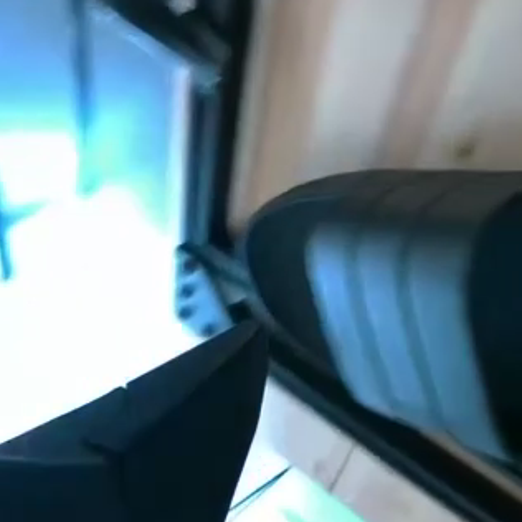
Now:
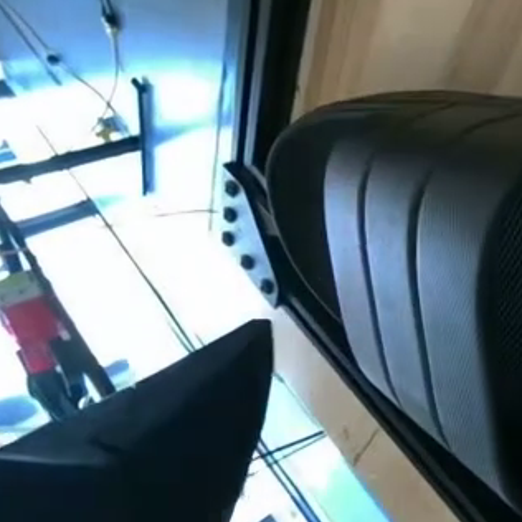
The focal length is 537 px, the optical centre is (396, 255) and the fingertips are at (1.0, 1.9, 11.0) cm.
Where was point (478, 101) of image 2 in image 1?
[422, 179]
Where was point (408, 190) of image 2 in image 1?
[393, 257]
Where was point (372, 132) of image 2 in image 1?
[343, 213]
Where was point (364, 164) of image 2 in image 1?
[344, 238]
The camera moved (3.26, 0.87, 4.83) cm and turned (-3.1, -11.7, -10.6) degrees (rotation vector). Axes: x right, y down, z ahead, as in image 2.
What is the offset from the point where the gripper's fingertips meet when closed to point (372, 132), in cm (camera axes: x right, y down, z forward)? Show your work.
In image 1: (343, 213)
Lens distortion: small
With the camera's turn undone = (343, 213) rotated by (3.1, 11.7, 10.6) degrees = (464, 185)
Parallax in x = 464 − 372 = 92 px
Pixels from centre = 464 − 396 = 68 px
Depth = (focal length × move right − pixels from centre × move ahead) / parallax = (537 × 3.26 − 68 × 4.83) / 92 = (1750.62 − 328.44) / 92 = 1422.18 / 92 = 15.5 cm
Right of the camera = (x − centre x) × depth / focal length = (372 − 396) × 15.5 / 537 = -0.7 cm
Down from the camera = (y − centre y) × depth / focal length = (132 − 255) × 15.5 / 537 = -3.6 cm
From the fingertips = (right, down, depth) − fingertips = (-0.7, -3.6, 15.5) − (1.0, 1.9, 11.0) = (-1.7, -5.5, 4.5) cm
Between the fingers? no
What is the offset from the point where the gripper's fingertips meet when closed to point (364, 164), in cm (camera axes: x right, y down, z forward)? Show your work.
In image 1: (344, 238)
Lens distortion: small
With the camera's turn undone = (344, 238) rotated by (3.1, 11.7, 10.6) degrees = (460, 210)
Parallax in x = 460 − 364 = 96 px
Pixels from centre = 460 − 396 = 64 px
Depth = (focal length × move right − pixels from centre × move ahead) / parallax = (537 × 3.26 − 64 × 4.83) / 96 = (1750.62 − 309.12) / 96 = 1441.5 / 96 = 15.0 cm
Right of the camera = (x − centre x) × depth / focal length = (364 − 396) × 15.0 / 537 = -0.9 cm
Down from the camera = (y − centre y) × depth / focal length = (164 − 255) × 15.0 / 537 = -2.5 cm
From the fingertips = (right, down, depth) − fingertips = (-0.9, -2.5, 15.0) − (1.0, 1.9, 11.0) = (-1.9, -4.4, 4.0) cm
Between the fingers? no
